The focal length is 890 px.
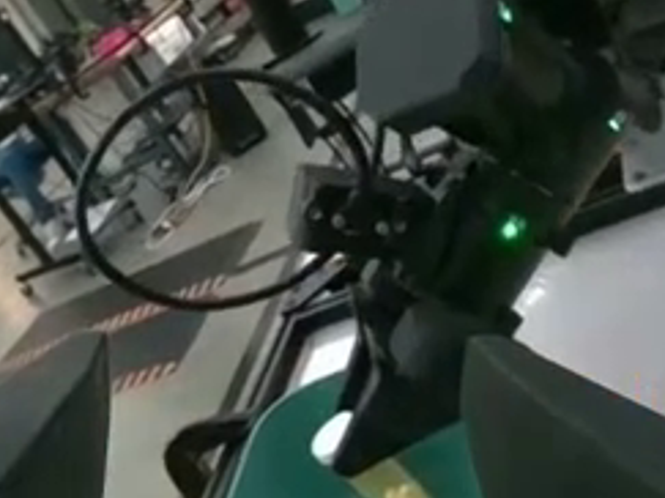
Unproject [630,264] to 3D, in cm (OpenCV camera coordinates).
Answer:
(18.7, 0.9, 59.8)

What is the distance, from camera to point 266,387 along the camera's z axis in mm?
682

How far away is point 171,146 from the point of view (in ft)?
15.655

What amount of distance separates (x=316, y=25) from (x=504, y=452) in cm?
96.9

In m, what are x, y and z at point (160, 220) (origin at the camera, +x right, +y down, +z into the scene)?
(-0.896, -0.147, 4.499)

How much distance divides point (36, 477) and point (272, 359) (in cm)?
65.4

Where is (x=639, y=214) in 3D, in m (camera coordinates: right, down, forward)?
(0.206, -0.024, 0.640)

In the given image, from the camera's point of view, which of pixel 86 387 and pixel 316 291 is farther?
pixel 316 291

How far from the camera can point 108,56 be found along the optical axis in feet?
14.926

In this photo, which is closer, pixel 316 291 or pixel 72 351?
pixel 72 351

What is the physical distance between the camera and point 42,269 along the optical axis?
4.814 meters

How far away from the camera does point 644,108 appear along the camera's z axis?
411mm

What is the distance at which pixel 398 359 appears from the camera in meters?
0.385

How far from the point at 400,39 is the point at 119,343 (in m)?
3.231

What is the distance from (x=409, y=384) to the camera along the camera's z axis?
38.6 centimetres

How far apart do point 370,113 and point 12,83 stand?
4.040 metres

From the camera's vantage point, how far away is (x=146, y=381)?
3.023 metres

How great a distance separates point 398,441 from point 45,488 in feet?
1.114

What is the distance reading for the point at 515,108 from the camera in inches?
13.74

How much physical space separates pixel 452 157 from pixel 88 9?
4.785 metres
